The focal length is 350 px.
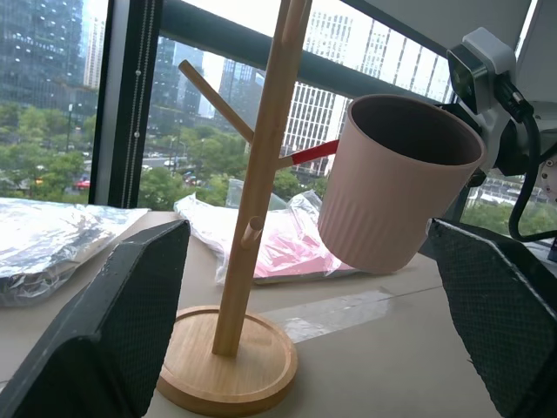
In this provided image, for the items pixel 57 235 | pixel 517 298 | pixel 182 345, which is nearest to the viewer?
pixel 517 298

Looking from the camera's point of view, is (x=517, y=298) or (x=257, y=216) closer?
(x=517, y=298)

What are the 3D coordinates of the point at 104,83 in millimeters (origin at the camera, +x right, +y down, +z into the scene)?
(-395, -291, 777)

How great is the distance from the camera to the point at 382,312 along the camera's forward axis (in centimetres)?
46.9

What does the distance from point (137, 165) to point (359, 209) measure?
69.0cm

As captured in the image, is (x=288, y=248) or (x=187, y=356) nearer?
(x=187, y=356)

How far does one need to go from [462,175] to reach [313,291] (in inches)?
12.80

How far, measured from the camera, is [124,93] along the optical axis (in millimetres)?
723

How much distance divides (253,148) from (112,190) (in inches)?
25.88

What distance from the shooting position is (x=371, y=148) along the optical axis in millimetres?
196

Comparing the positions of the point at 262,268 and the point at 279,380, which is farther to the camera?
the point at 262,268

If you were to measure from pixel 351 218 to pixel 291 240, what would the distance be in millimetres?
364

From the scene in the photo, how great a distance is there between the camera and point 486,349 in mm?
72

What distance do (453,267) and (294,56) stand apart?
0.576 ft

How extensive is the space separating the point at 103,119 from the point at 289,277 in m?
0.609

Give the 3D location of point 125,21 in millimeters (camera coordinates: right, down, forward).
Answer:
(-306, -380, 681)

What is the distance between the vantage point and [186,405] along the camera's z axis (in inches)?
9.23

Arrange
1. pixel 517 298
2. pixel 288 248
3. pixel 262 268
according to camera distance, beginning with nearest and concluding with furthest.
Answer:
1. pixel 517 298
2. pixel 262 268
3. pixel 288 248

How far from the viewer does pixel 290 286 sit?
48.1 centimetres

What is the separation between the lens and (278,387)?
26.4 cm

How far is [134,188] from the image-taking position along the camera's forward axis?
80.7 cm

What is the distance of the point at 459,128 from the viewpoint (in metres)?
0.218

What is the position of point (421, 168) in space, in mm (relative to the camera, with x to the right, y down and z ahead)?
(78, -23, 187)
